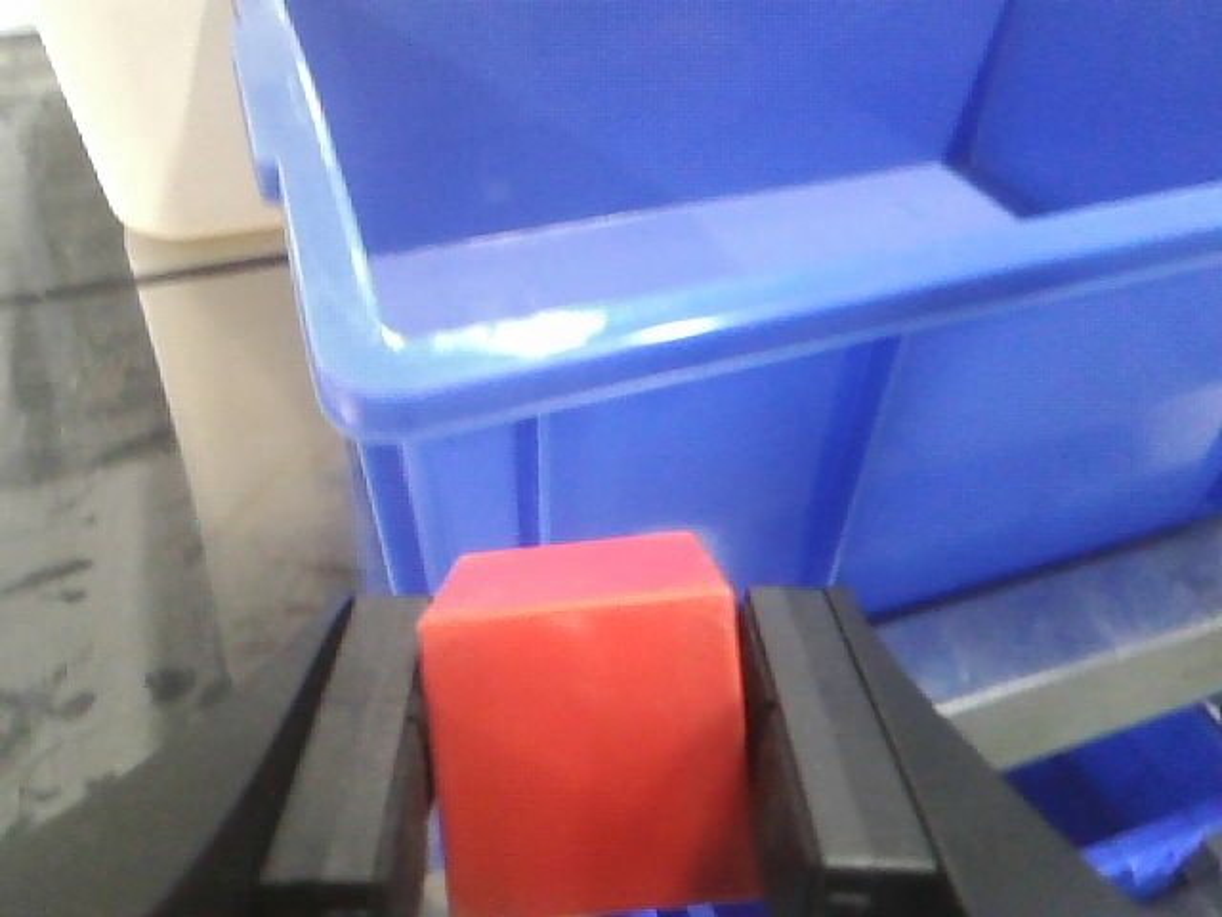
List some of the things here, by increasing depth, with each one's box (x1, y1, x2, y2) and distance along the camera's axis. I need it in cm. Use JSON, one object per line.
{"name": "blue plastic bin", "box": [237, 0, 1222, 611], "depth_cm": 23.7}
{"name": "beige plastic container", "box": [34, 0, 281, 241], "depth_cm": 49.3}

